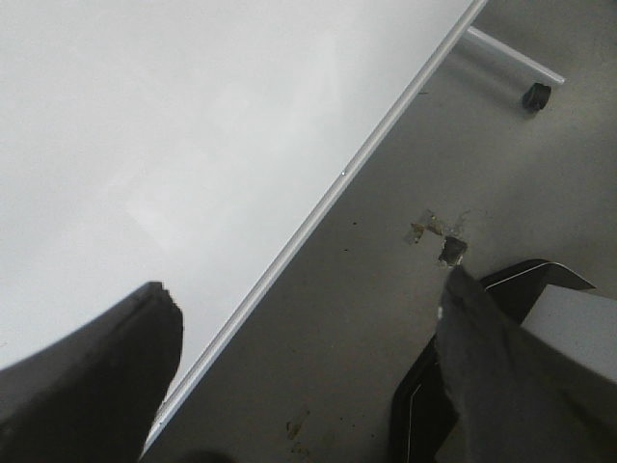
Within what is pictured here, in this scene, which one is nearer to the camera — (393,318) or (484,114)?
(393,318)

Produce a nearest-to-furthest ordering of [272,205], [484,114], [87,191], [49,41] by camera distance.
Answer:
[49,41] → [87,191] → [272,205] → [484,114]

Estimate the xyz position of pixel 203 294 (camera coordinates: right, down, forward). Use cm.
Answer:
(-8.9, 7.1, 40.0)

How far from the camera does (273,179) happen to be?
40.6cm

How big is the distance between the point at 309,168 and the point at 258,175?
0.058m

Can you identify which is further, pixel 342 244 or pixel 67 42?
pixel 342 244

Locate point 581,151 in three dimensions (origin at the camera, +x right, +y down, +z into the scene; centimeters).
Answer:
(62.8, -13.4, 109.9)

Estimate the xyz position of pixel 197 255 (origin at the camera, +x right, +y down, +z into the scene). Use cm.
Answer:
(-9.0, 3.6, 38.0)

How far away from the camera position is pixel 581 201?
107.0 cm

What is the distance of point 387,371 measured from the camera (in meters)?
1.013

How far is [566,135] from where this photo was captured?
1.112 m

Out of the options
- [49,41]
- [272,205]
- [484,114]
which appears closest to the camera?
[49,41]

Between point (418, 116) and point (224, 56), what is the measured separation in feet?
2.922

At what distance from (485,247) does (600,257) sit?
0.785 feet

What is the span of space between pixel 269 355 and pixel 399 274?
0.340m

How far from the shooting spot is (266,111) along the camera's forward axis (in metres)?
0.374

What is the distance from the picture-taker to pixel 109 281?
1.106 feet

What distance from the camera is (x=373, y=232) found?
1.093m

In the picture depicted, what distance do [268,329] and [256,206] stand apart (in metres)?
0.708

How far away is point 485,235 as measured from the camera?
1.069 metres

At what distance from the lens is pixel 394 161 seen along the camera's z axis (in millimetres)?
1129

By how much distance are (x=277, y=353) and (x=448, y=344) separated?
982mm

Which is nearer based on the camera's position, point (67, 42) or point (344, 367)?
point (67, 42)
